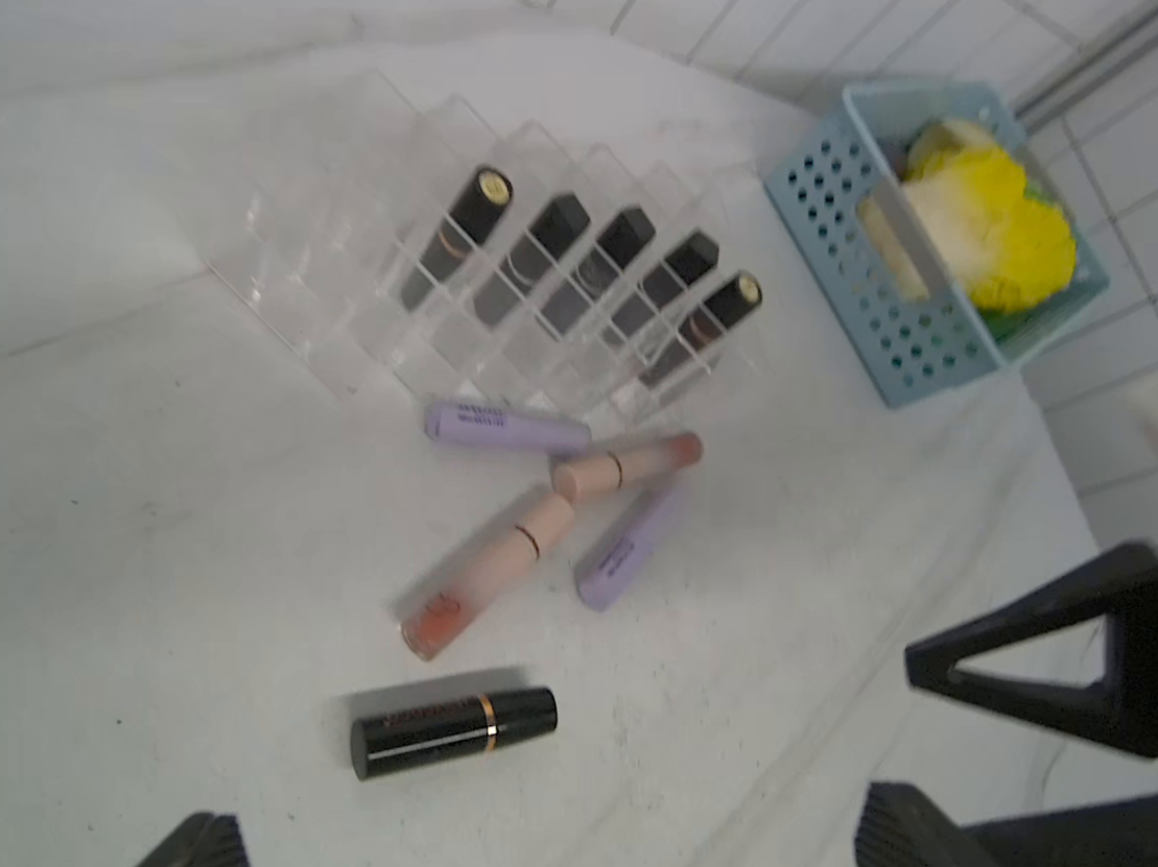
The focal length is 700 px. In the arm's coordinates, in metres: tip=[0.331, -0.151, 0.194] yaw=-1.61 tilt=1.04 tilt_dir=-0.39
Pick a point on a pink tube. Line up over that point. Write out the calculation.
Pink tube: at (628, 465)
Spot straight below the gripper: (240, 830)
Error right in the image: about 0.158 m
Error up in the image: about 0.152 m
Image right, in the arm's axes = (cos(yaw), sin(yaw)) = (cos(-1.61), sin(-1.61)) = (-0.039, -0.999)
Image up, in the arm's axes = (-sin(yaw), cos(yaw)) = (0.999, -0.039)
Move = error right * image right + error up * image up = 0.158 * (-0.039, -0.999) + 0.152 * (0.999, -0.039) = (0.146, -0.164) m
New position = tip + move = (0.331, -0.151) + (0.146, -0.164) = (0.477, -0.315) m
Length of the move = sqrt(0.146^2 + (-0.164)^2) = 0.220 m
Lined up to begin with (within 0.02 m)? 0.220 >= 0.02, so no
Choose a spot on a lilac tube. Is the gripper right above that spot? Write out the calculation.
Lilac tube: at (503, 422)
Spot straight below the gripper: (240, 830)
Error right in the image: about 0.088 m
Error up in the image: about 0.158 m
Image right, in the arm's axes = (cos(yaw), sin(yaw)) = (cos(-1.61), sin(-1.61)) = (-0.039, -0.999)
Image up, in the arm's axes = (-sin(yaw), cos(yaw)) = (0.999, -0.039)
Move = error right * image right + error up * image up = 0.088 * (-0.039, -0.999) + 0.158 * (0.999, -0.039) = (0.154, -0.094) m
New position = tip + move = (0.331, -0.151) + (0.154, -0.094) = (0.485, -0.245) m
Length of the move = sqrt(0.154^2 + (-0.094)^2) = 0.180 m
Lined up (within 0.02 m)? 0.180 >= 0.02, so no
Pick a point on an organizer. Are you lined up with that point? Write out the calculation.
Organizer: at (300, 241)
Spot straight below the gripper: (240, 830)
Error right in the image: about -0.014 m, ignoring height (the point only appears right of the landing spot because of the viewpoint)
Error up in the image: about 0.219 m
Image right, in the arm's axes = (cos(yaw), sin(yaw)) = (cos(-1.61), sin(-1.61)) = (-0.039, -0.999)
Image up, in the arm's axes = (-sin(yaw), cos(yaw)) = (0.999, -0.039)
Move = error right * image right + error up * image up = -0.014 * (-0.039, -0.999) + 0.219 * (0.999, -0.039) = (0.219, 0.005) m
New position = tip + move = (0.331, -0.151) + (0.219, 0.005) = (0.550, -0.146) m
Length of the move = sqrt(0.219^2 + 0.005^2) = 0.219 m
Lined up (within 0.02 m)? 0.219 >= 0.02, so no
